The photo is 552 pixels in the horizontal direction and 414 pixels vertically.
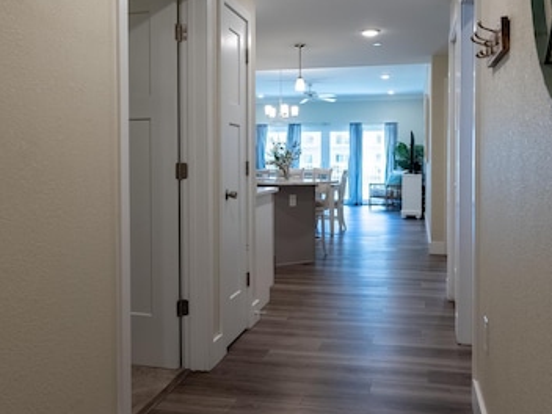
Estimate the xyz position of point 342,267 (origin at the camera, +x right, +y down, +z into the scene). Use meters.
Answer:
(0.72, 0.64, 5.81)

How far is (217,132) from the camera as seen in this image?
298cm

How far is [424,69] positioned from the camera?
897 centimetres

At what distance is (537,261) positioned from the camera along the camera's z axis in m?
1.25

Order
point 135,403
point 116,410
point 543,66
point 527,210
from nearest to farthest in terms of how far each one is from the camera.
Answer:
1. point 543,66
2. point 527,210
3. point 116,410
4. point 135,403

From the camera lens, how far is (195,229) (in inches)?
113

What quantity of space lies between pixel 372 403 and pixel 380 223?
7.33 m

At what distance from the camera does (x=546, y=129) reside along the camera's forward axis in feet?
3.73

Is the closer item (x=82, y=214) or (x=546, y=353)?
(x=546, y=353)

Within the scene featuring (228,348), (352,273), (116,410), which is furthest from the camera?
(352,273)

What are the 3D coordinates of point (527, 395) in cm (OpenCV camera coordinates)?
(63, 47, 135)

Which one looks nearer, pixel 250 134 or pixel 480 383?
pixel 480 383

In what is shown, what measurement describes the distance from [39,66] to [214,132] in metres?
1.39

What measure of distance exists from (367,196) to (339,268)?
805 centimetres

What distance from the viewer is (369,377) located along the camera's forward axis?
2.92 m

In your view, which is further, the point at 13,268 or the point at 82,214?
the point at 82,214

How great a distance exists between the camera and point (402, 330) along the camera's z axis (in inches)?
146

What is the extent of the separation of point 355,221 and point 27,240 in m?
8.69

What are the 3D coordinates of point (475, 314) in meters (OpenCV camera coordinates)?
(0.89, 0.47, 2.39)

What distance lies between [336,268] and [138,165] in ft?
10.7

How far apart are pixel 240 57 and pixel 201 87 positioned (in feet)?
2.02

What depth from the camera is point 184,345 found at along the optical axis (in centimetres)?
300

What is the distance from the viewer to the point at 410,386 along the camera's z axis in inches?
110
